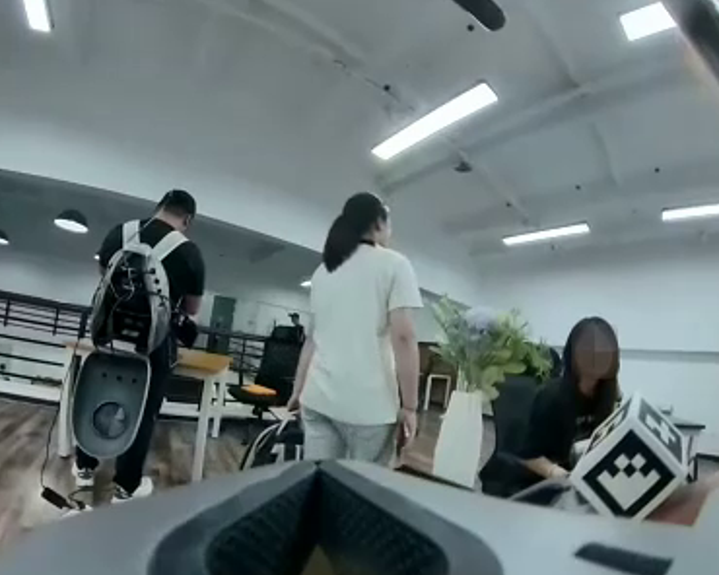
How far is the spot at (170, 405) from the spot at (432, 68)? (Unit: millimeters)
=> Close to 4190mm.
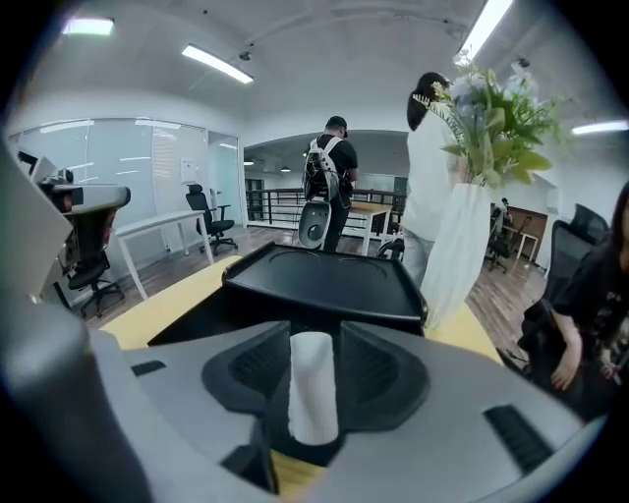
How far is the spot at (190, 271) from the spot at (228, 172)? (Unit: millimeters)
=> Close to 2489mm.
